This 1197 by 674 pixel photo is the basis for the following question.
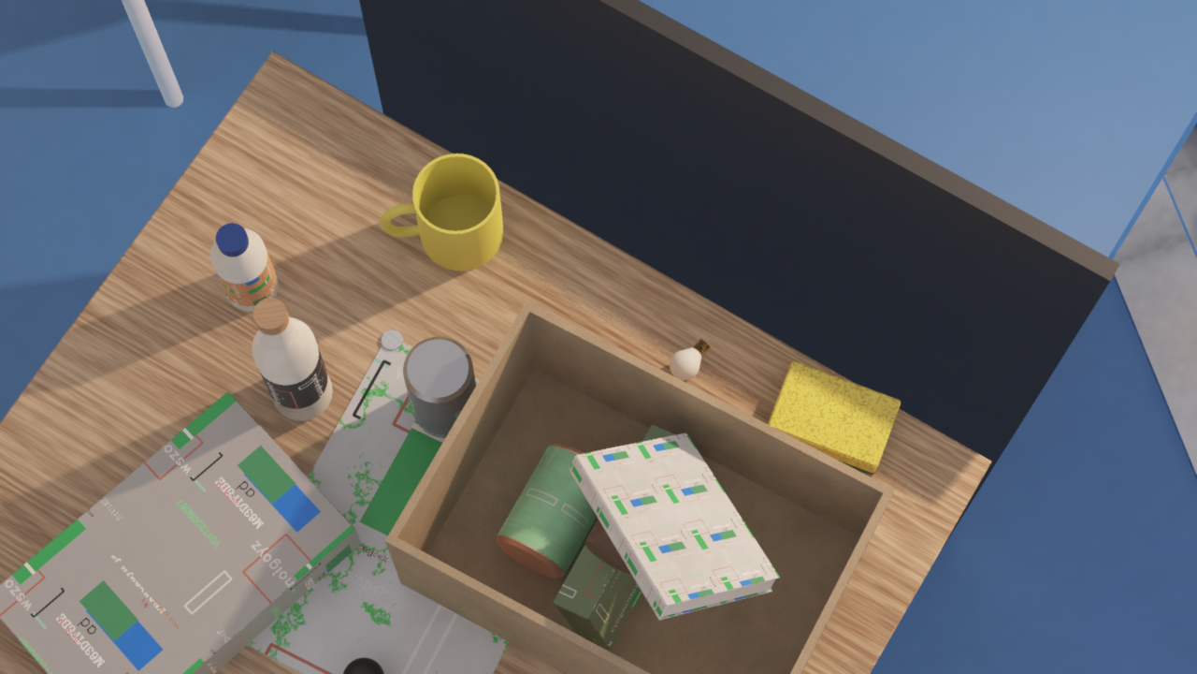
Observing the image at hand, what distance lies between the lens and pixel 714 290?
2.661 m

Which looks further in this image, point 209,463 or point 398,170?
point 398,170

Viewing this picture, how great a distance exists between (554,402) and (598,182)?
460 millimetres

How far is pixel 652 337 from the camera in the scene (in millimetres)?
2209

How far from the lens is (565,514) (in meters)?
2.071

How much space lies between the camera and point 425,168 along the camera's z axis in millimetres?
2160

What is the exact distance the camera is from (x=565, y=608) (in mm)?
2025

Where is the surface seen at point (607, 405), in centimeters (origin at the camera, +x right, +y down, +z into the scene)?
(0.9, 6.8, 217.9)

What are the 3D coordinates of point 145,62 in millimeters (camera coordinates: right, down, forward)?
(-677, -410, 3283)

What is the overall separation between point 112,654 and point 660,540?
53.1 centimetres

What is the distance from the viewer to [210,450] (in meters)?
2.107

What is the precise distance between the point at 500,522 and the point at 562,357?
17.5 centimetres

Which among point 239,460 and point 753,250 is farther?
point 753,250

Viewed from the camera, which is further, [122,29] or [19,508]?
[122,29]

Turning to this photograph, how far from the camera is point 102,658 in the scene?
6.696 ft

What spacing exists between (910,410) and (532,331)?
0.711 m

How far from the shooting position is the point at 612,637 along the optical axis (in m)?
2.078
